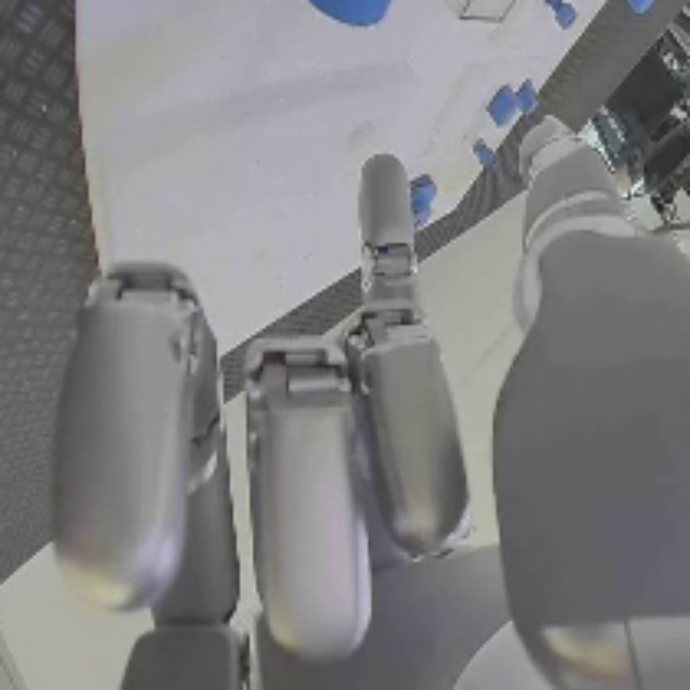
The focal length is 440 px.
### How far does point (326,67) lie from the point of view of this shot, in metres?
From where the picture was taken, point (326,67) is about 0.178 m away.

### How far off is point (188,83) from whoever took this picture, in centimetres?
Along the camera's viewing axis, point (188,83) is 14.3 cm out.

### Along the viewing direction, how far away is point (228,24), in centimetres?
The depth of point (228,24) is 13.3 cm.

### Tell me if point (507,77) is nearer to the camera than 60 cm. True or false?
True.

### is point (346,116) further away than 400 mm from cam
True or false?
False.

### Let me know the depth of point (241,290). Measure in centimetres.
Along the camera's viewing axis, point (241,290) is 29.7 cm out.

